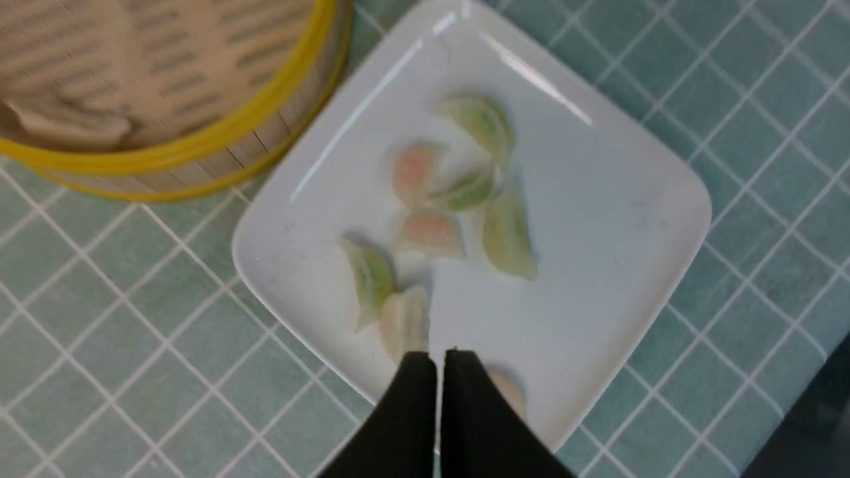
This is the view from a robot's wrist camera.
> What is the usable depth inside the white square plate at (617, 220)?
1.8 cm.
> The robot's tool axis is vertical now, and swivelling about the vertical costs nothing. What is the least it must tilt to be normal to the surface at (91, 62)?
4 deg.
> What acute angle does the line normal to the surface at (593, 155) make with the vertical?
6 deg.
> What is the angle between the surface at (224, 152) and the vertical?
0 deg.
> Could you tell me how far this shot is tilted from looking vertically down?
9 deg.
